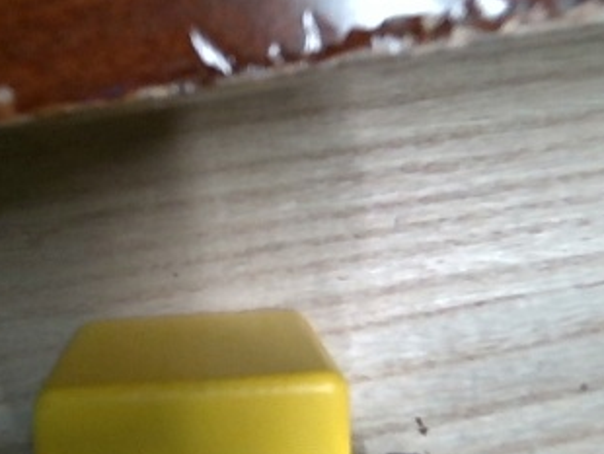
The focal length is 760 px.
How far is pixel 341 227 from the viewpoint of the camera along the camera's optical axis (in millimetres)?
167

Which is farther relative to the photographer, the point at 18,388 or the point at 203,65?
the point at 18,388

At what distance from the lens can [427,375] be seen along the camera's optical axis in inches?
6.82

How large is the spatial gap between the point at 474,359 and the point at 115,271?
8.3 cm

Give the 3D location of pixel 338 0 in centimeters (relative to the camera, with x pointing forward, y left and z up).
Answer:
(7.7, -0.4, 2.3)

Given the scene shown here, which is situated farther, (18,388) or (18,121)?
(18,388)

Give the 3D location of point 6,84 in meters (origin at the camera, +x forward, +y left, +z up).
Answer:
(0.073, 0.030, 0.014)

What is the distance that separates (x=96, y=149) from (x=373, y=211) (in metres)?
0.061

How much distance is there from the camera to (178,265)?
0.162m

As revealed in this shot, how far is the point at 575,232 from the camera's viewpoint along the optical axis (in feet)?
0.576

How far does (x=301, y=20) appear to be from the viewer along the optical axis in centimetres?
7.7

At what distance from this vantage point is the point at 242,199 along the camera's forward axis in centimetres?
16.3

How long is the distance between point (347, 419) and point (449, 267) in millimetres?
59

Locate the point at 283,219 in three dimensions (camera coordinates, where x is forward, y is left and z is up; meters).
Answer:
(0.164, 0.004, 0.002)

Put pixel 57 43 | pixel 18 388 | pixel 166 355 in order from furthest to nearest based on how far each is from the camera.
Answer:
pixel 18 388 > pixel 166 355 > pixel 57 43

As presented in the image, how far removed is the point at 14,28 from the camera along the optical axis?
73mm

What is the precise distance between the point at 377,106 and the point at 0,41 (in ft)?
0.339

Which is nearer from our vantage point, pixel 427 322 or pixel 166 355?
pixel 166 355

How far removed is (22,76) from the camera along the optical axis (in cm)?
7.3

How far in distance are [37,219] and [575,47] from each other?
123 mm

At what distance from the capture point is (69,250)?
158 millimetres

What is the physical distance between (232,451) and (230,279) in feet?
0.168

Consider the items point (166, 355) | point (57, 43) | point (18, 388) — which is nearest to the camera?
point (57, 43)
